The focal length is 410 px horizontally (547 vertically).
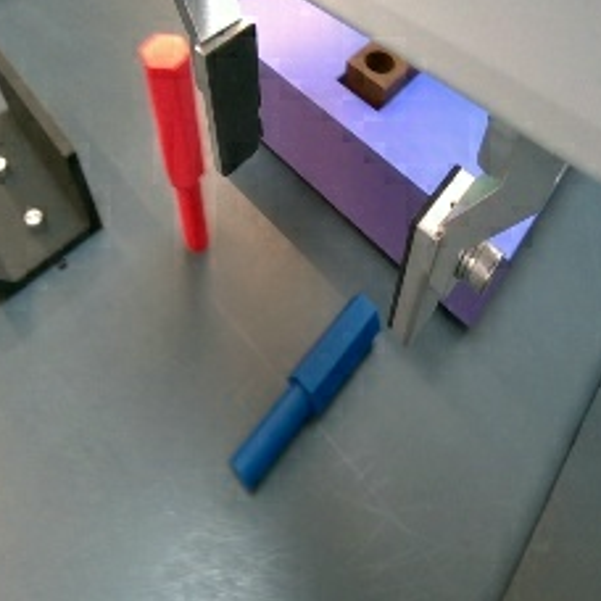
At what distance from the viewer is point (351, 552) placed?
0.634 feet

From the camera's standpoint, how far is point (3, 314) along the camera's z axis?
0.775ft

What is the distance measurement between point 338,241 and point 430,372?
3.44 inches

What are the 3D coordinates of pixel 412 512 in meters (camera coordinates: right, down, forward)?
(0.056, 0.079, 0.203)

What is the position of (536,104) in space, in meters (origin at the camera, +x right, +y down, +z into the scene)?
(0.036, -0.023, 0.063)

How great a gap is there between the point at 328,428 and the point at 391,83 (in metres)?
0.156

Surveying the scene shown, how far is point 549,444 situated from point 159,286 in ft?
0.766

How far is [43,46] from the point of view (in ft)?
1.150

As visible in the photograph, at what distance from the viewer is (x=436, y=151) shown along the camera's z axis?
237mm

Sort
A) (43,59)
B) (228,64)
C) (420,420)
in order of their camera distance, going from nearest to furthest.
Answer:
(228,64), (420,420), (43,59)

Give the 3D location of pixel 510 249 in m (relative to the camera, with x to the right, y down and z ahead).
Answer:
(0.106, -0.019, 0.208)

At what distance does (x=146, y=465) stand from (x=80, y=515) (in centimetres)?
3.4

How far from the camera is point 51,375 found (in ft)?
0.728

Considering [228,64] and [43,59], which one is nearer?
[228,64]

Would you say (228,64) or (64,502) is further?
(64,502)

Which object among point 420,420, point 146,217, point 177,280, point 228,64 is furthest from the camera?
point 146,217

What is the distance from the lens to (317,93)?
25.5 centimetres

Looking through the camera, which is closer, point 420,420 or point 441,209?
point 441,209

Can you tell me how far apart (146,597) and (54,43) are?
1.150ft

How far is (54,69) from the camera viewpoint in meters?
0.338

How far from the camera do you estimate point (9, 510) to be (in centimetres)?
19.1

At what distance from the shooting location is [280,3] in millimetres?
300

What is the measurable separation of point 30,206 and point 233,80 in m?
0.190
